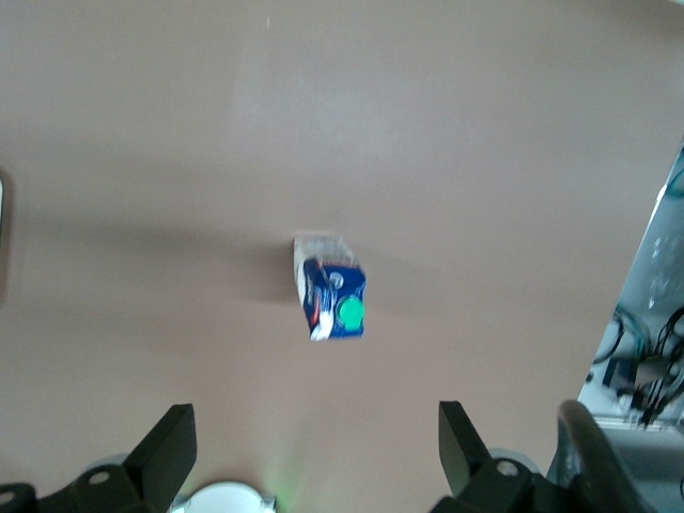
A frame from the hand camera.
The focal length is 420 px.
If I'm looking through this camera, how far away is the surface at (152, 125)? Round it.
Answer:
22 inches
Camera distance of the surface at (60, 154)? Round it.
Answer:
21 inches
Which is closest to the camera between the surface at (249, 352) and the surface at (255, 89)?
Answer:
the surface at (255, 89)
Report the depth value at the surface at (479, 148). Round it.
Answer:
26 inches
